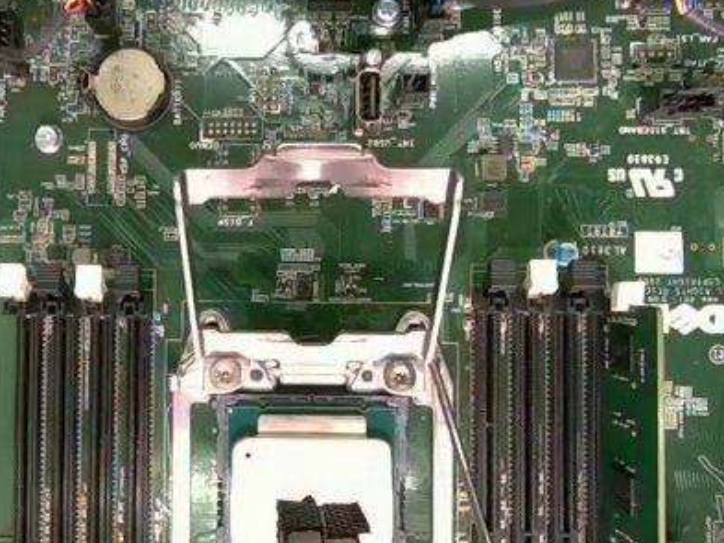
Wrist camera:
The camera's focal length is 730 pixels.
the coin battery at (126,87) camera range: 19.0 centimeters
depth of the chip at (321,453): 19.1 centimeters
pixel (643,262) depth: 20.7 centimeters
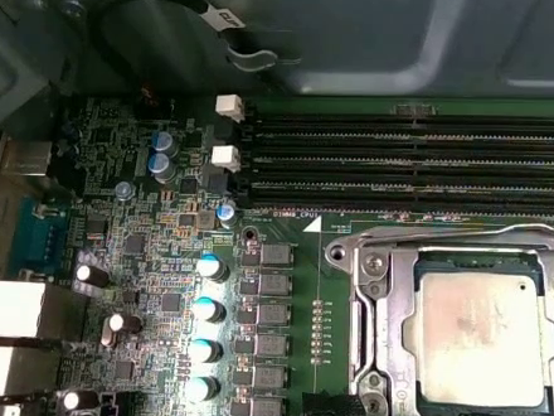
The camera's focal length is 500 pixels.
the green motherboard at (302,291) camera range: 17.5 centimeters
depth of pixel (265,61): 18.1 centimeters
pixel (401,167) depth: 18.2 centimeters
